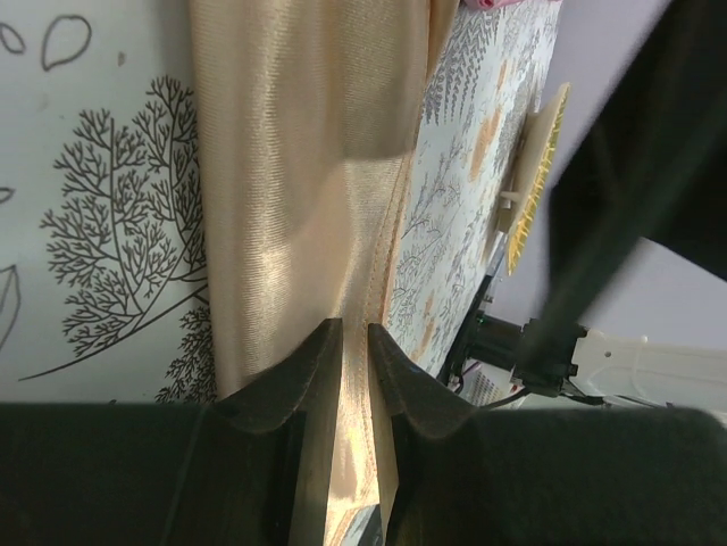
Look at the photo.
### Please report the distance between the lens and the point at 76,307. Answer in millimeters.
Roughly 68 mm

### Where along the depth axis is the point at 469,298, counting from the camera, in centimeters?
Roughly 51.7 cm

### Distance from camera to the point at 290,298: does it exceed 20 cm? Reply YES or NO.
NO

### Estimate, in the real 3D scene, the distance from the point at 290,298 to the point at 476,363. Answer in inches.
Roughly 20.5 in

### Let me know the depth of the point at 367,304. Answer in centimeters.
Roughly 15.5 cm

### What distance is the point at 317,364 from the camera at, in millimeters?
Roughly 102 mm

